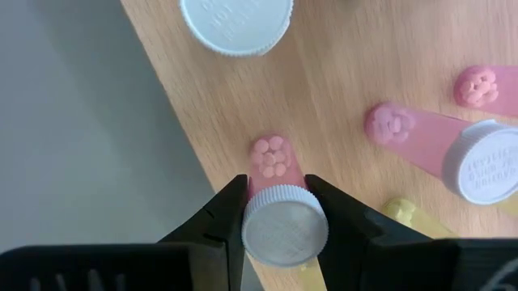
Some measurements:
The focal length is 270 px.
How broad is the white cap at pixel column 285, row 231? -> 2.5 cm
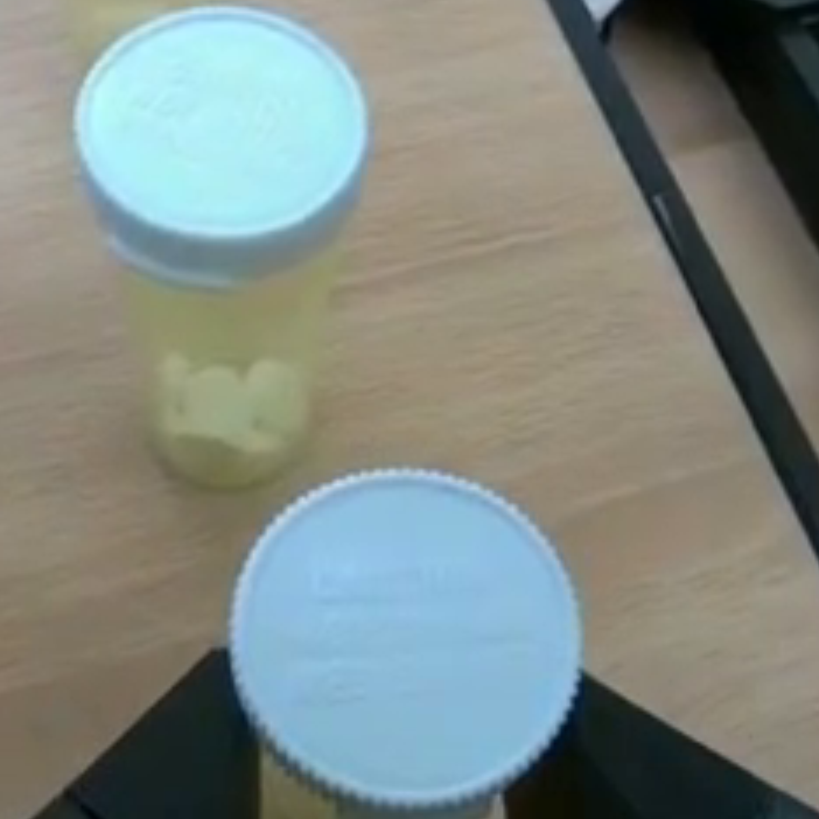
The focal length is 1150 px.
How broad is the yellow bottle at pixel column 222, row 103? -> 2.1 cm
